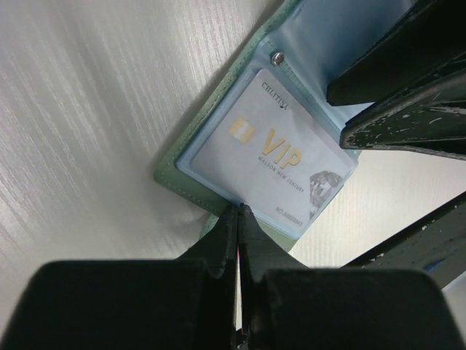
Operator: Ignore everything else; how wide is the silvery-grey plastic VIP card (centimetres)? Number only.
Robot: 5.9
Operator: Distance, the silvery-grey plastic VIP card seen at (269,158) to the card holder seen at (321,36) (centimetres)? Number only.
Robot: 6.2
